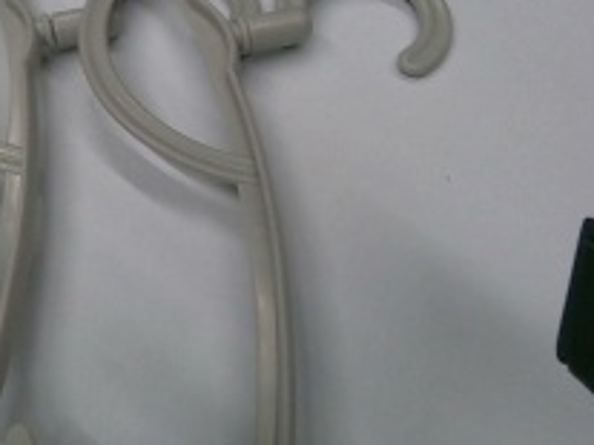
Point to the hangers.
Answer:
[251, 173]

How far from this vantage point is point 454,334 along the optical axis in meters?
0.177

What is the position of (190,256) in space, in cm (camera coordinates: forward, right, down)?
(18.3, -3.2, 1.0)

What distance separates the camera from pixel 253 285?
17.7 centimetres

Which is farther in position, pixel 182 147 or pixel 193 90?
pixel 193 90

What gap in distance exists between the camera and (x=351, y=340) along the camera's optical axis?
0.174 metres

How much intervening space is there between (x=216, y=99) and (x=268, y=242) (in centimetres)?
6.2

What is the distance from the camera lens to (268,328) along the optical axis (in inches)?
6.72

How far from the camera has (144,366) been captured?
16.5 cm

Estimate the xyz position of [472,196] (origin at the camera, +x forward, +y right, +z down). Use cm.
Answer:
(20.1, 5.2, -0.8)

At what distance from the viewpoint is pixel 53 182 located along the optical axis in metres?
0.192

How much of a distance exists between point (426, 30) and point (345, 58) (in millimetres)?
32

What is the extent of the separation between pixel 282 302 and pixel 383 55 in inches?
4.17

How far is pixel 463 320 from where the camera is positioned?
7.06 inches

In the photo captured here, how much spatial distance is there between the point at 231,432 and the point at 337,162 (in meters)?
0.090

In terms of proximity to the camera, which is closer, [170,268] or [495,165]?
[170,268]

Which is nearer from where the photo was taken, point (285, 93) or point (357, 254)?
point (357, 254)

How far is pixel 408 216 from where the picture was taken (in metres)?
0.195
